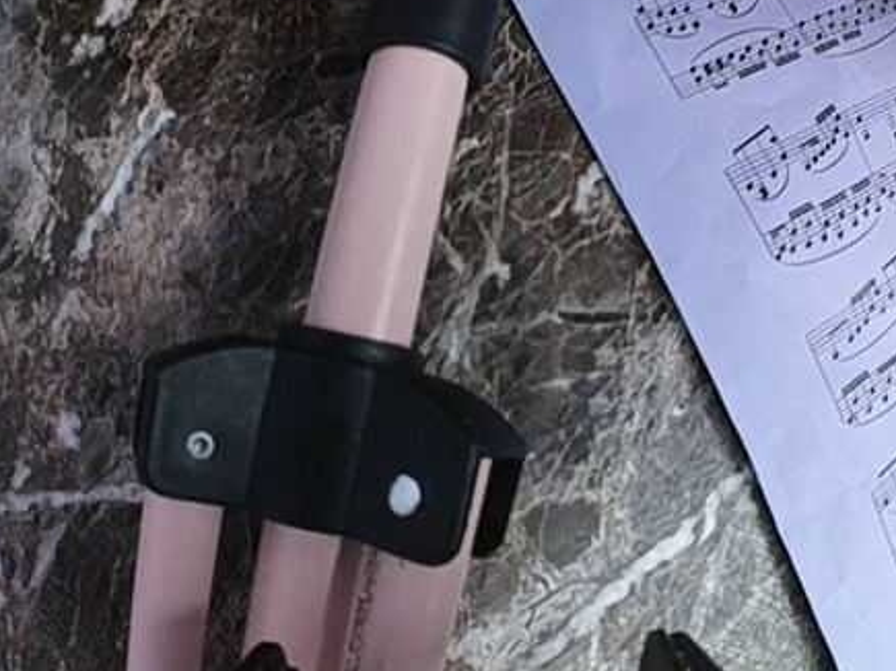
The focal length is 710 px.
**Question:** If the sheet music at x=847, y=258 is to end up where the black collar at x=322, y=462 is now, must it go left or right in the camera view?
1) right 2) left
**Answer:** 2) left

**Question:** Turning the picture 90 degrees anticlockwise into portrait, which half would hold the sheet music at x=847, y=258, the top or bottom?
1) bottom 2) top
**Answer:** 2) top

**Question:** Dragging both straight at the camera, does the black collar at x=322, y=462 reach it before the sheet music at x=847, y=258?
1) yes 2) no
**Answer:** 1) yes

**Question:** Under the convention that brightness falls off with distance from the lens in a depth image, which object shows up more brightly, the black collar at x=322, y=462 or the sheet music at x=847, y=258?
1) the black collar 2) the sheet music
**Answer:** 1) the black collar

